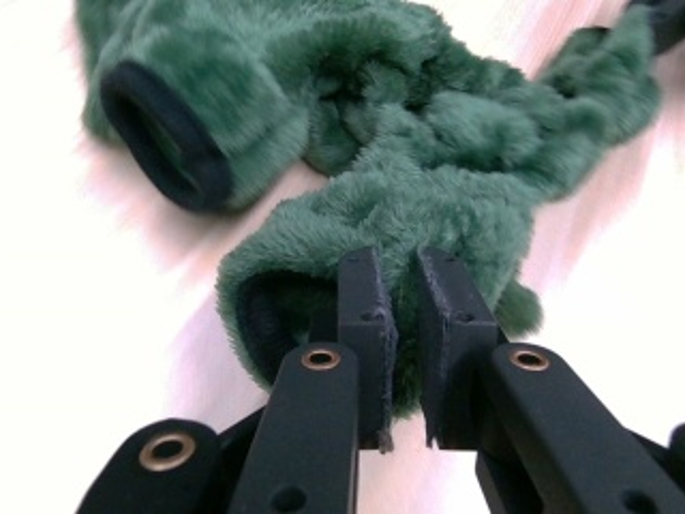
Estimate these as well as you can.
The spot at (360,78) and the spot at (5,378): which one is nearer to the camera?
the spot at (5,378)

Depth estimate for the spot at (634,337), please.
16.7 cm

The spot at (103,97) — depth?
15.6 cm

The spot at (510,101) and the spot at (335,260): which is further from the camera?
the spot at (510,101)

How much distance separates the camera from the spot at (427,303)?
8.9 cm

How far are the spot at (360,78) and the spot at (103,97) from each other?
9.2 cm

